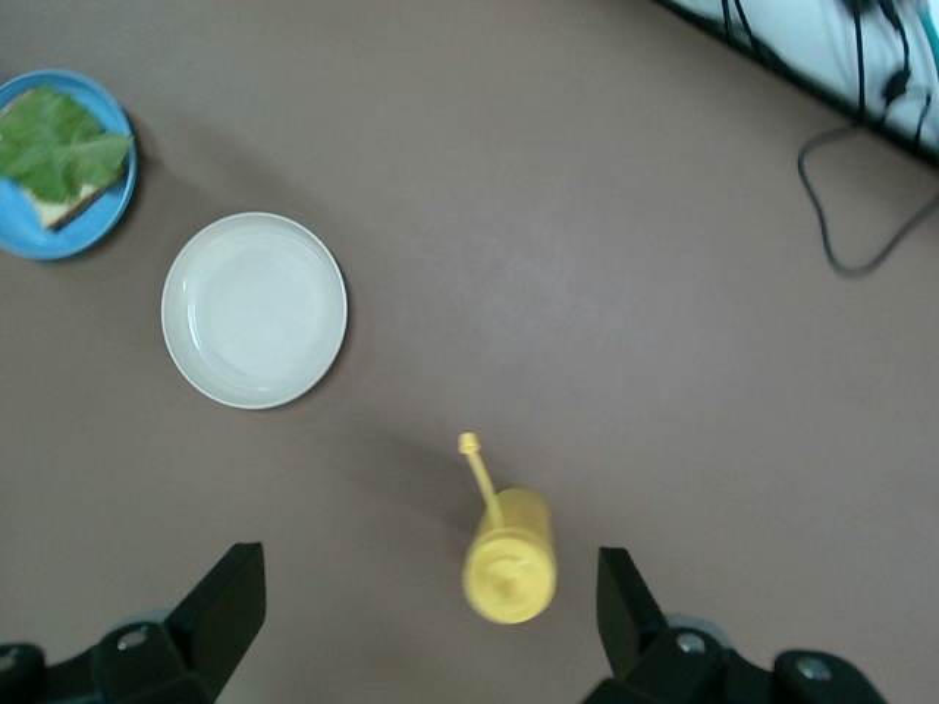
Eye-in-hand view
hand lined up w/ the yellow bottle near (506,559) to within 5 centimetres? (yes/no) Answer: no
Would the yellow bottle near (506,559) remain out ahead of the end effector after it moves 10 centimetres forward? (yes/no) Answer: yes
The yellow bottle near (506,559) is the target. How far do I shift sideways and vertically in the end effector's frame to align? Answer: 3.7 centimetres to the right / 11.2 centimetres down
